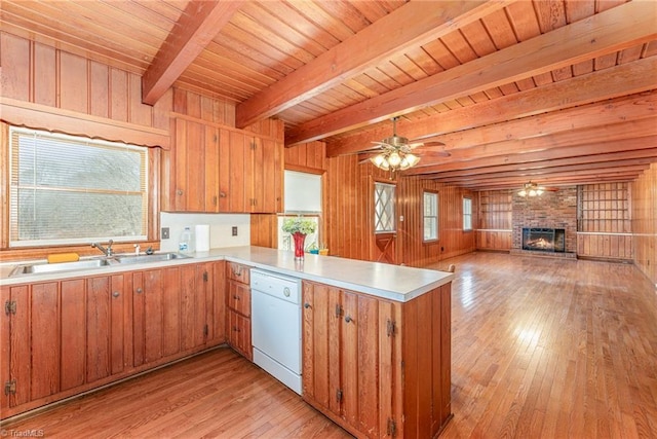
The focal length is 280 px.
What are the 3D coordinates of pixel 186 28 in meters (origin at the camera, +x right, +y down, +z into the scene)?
(-0.93, -1.25, 1.81)

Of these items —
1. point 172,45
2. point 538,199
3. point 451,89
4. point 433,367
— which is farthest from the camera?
point 538,199

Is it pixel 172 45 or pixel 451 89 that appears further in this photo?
pixel 451 89

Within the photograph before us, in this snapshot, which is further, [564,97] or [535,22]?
[564,97]

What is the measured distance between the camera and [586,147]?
4266 mm

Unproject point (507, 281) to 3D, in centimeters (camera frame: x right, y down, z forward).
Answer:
(376, 129, 581)

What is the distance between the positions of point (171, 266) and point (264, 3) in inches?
86.3

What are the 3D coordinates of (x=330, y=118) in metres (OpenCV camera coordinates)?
(0.02, -1.27, 3.48)

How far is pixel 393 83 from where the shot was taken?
2.69 meters

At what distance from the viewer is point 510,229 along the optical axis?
1027 centimetres

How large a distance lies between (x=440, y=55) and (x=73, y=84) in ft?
9.88

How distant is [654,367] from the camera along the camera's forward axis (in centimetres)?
246

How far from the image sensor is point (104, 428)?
1.78m

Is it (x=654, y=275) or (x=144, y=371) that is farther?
(x=654, y=275)

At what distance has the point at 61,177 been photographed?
7.97 ft

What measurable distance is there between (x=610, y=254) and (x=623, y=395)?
9.01 meters

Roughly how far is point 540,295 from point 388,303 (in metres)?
4.72

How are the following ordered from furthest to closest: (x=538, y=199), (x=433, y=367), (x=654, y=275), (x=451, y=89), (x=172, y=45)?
(x=538, y=199), (x=654, y=275), (x=451, y=89), (x=172, y=45), (x=433, y=367)

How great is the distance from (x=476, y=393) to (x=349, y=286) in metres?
1.47

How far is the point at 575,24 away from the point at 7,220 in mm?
4339

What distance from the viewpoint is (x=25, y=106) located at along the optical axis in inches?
82.1

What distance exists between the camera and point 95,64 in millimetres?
2389

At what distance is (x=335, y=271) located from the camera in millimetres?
1986
